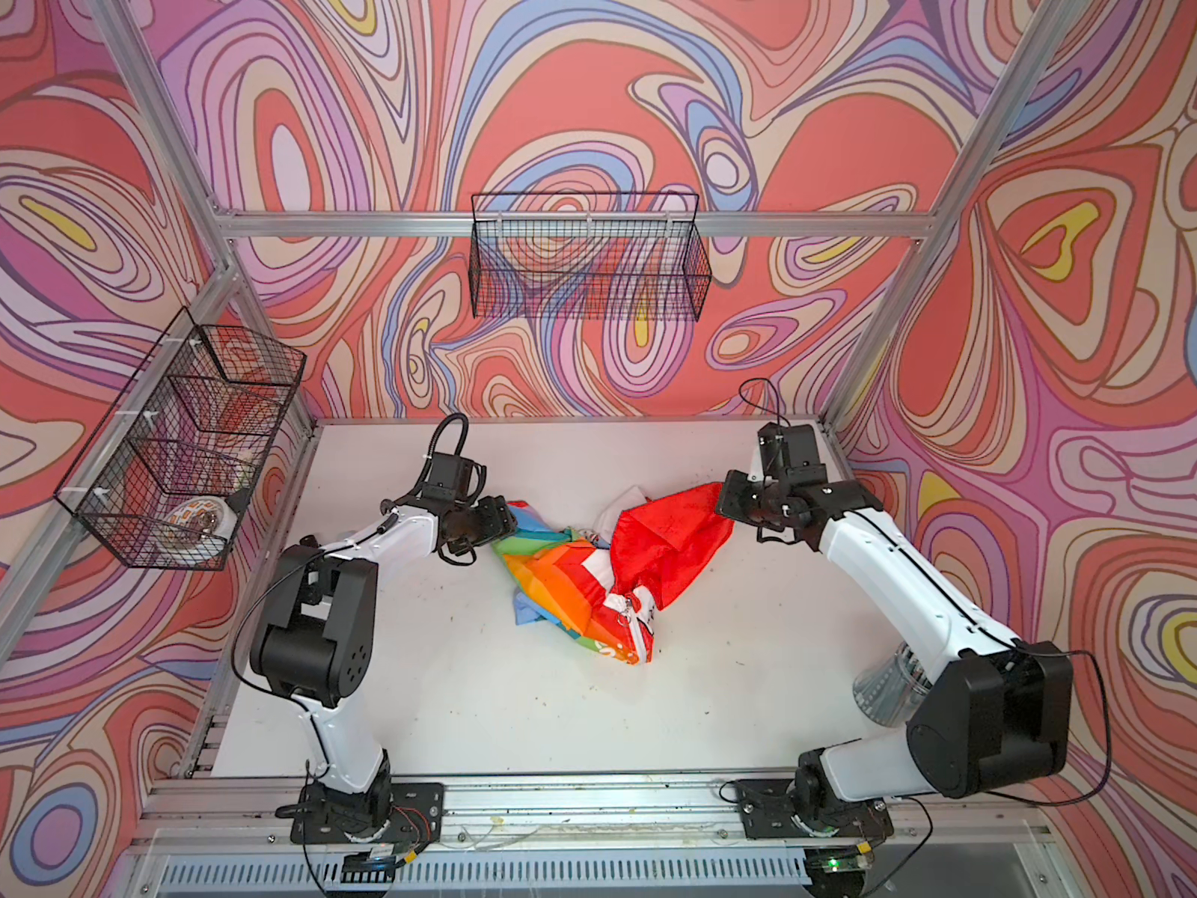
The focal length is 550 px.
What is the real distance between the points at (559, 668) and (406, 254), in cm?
75.7
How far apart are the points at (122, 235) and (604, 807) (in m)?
1.014
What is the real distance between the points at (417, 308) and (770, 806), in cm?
100.0
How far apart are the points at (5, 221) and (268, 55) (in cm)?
40.5
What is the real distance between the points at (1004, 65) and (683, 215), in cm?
45.2
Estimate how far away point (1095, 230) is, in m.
0.661
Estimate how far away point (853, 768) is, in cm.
61.0
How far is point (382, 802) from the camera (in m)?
0.674
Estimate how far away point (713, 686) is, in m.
0.861
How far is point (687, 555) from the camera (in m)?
0.864
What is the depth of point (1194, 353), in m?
0.563
